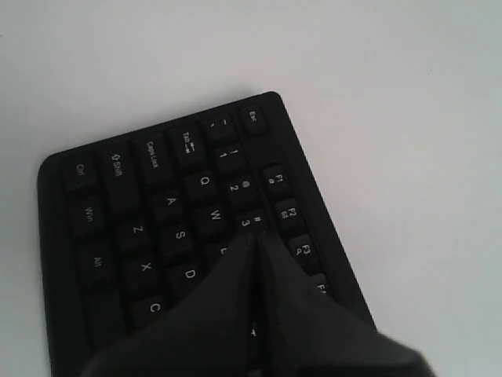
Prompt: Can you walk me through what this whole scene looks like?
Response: Part of a black keyboard with white lettering lies at an angle on a plain, pale surface. A dark, blurry shape, probably the gripper, comes in from the bottom and covers some of the keys. The rest of the surface looks empty.

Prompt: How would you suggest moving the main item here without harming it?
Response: Hold it by its outer edges and lift gently, without pressing on the keys.

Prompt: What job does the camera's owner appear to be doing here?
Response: Possibly reaching for a keyboard

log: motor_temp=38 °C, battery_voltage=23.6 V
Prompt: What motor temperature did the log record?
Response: 38 °C

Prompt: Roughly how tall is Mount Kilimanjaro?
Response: Mount Kilimanjaro rises about 5,895 metres above sea level.

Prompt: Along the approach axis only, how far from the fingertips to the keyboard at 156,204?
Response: Estimated 78 mm.

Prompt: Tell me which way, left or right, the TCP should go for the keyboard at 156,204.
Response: Left!

